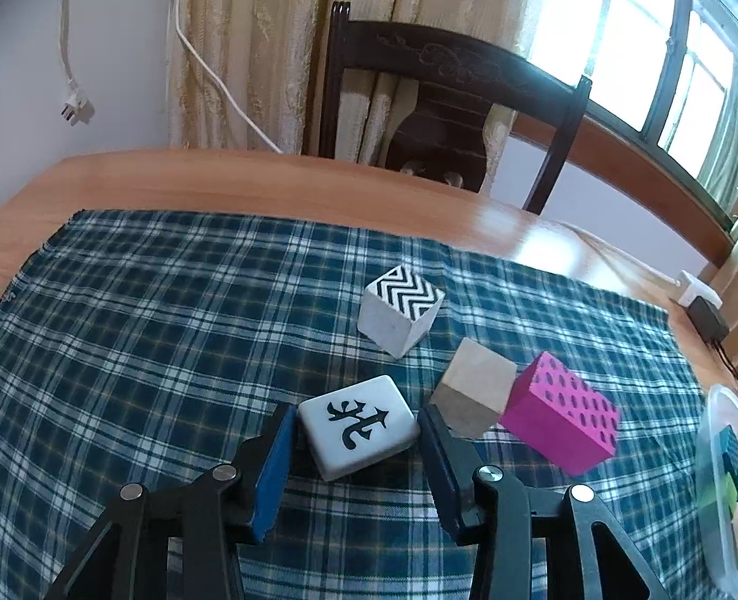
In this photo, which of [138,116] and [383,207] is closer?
[383,207]

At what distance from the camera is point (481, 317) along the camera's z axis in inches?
7.85

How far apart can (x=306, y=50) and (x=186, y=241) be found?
424 mm

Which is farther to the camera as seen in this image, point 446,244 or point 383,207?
point 383,207

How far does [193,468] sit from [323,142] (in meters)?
0.483

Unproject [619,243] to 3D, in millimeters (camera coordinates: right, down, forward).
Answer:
(669, -166, 666)

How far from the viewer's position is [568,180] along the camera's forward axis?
60.9 cm

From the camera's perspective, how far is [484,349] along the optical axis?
141 mm

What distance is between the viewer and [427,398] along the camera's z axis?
0.494ft

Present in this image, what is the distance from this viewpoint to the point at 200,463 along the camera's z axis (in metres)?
0.106

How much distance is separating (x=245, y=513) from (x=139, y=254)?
0.665 feet

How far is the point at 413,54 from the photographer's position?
36.9 centimetres

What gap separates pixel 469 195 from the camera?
1.169ft

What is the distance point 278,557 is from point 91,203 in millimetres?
349

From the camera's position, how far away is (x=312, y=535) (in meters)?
0.097

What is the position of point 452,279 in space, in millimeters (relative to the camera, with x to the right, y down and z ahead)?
(58, -15, 221)

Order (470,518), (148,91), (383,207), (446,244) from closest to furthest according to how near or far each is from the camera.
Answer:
1. (470,518)
2. (446,244)
3. (383,207)
4. (148,91)

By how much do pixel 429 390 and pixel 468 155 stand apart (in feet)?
1.414

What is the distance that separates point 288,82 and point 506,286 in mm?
480

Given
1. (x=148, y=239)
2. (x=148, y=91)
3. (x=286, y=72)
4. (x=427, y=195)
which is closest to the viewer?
(x=148, y=239)

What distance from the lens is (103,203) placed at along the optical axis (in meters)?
0.230

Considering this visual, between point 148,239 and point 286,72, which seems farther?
point 286,72

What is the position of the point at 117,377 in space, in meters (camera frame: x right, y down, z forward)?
(-0.125, 0.036, 0.122)
